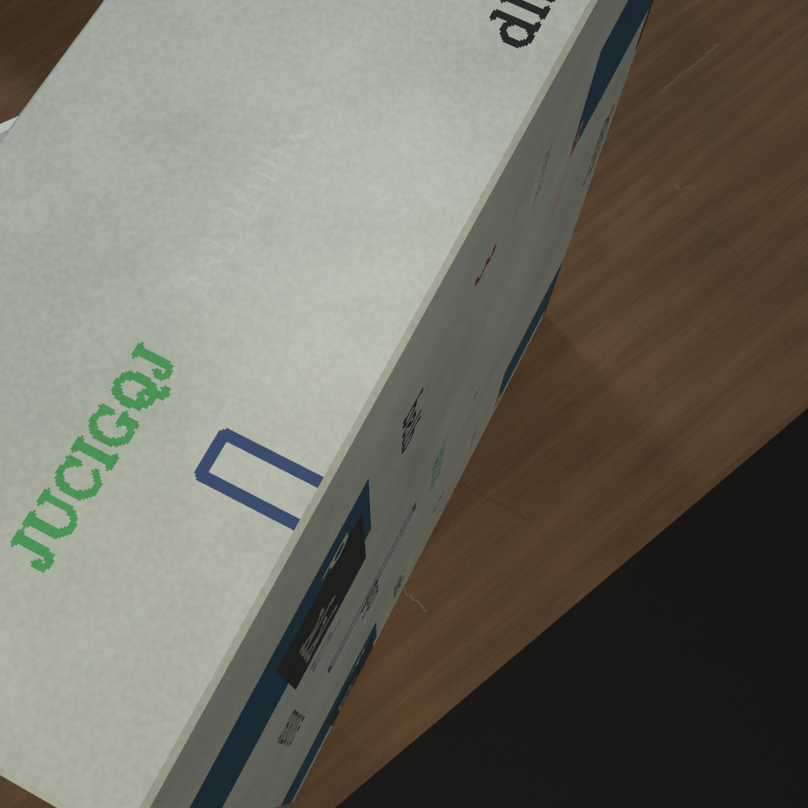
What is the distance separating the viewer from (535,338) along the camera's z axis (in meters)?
0.35

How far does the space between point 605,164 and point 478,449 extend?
11.3 cm

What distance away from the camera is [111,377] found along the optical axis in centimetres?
12.3

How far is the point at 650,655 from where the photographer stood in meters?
1.20

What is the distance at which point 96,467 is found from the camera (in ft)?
0.39

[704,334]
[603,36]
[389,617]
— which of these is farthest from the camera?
[704,334]

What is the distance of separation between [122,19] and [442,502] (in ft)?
0.64

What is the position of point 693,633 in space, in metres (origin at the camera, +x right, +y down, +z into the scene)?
(0.322, 0.255, 1.209)

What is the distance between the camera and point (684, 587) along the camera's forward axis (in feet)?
4.02

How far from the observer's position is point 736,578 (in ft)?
4.03

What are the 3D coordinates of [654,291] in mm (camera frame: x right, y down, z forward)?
(83, -37, 359)

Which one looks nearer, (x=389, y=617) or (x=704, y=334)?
(x=389, y=617)

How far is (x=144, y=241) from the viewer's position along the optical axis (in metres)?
0.13

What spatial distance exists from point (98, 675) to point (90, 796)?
0.038ft

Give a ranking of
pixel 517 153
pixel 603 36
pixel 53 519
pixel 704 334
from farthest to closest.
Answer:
pixel 704 334 → pixel 603 36 → pixel 517 153 → pixel 53 519

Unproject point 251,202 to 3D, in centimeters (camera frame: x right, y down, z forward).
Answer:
(-1.8, -2.4, 13.0)

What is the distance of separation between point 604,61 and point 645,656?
3.600ft

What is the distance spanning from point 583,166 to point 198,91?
0.12 meters

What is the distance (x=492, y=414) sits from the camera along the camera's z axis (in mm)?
343

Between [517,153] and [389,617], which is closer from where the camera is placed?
[517,153]

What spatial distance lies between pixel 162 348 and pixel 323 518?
0.03m

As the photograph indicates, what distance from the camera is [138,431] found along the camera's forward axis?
12.1cm

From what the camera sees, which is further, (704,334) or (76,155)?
(704,334)
